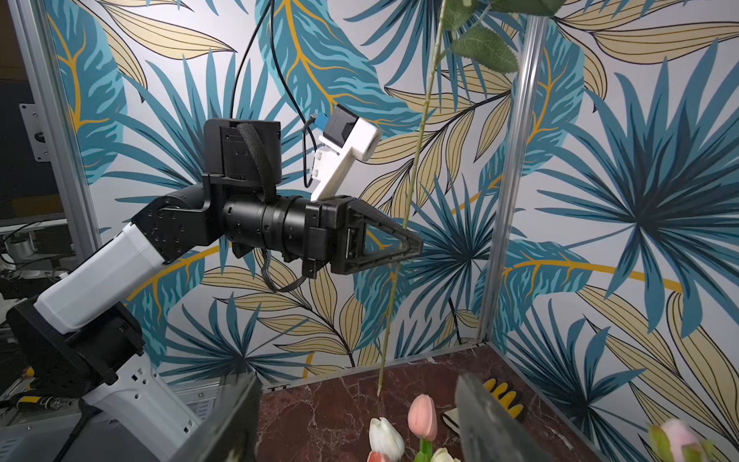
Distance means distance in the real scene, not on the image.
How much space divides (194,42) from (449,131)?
0.58m

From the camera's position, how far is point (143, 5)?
1.561ft

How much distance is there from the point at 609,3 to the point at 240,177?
0.77 meters

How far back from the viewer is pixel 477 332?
3.233 feet

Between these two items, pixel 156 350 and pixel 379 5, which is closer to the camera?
pixel 379 5

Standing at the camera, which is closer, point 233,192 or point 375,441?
point 233,192

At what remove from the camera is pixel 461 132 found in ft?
2.43

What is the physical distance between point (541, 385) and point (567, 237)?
1.272ft

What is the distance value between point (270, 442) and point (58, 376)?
42.3 cm

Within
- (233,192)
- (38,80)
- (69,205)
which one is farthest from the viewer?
(69,205)

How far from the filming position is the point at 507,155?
2.634ft

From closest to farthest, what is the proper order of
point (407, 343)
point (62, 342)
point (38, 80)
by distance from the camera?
point (62, 342) < point (38, 80) < point (407, 343)

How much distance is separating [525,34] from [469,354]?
826mm

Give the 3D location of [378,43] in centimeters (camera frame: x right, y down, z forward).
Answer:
(1.7, -37.8, 60.9)

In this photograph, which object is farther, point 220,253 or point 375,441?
point 220,253

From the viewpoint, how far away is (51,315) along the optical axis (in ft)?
1.02

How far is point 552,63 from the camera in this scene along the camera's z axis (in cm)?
69.3

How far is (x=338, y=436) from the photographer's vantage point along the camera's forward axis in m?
0.63

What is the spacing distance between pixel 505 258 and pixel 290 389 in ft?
2.32

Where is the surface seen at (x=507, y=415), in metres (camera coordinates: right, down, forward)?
(0.036, 0.045, 0.077)

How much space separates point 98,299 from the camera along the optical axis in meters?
0.31

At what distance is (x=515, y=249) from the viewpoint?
0.85 meters

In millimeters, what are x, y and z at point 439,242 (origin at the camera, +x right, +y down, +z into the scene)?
(199, 29, 828)
